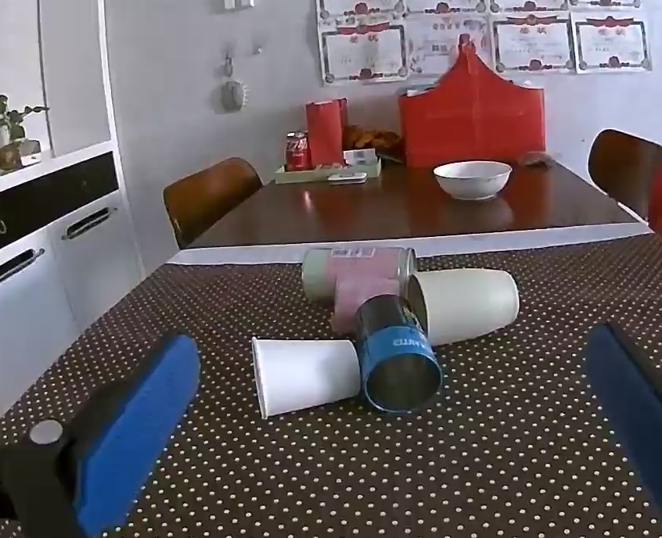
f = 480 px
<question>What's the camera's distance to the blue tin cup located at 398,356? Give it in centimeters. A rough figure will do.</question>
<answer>Close to 39 cm.</answer>
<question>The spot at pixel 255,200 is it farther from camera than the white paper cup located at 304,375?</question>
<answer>yes</answer>
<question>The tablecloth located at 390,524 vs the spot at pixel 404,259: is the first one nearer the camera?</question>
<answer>yes</answer>
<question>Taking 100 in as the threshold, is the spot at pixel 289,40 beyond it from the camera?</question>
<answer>no</answer>
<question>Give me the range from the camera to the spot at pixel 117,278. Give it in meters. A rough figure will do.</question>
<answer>Somewhere near 1.72 m.</answer>
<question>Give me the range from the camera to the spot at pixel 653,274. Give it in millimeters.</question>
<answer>Approximately 542 mm.</answer>
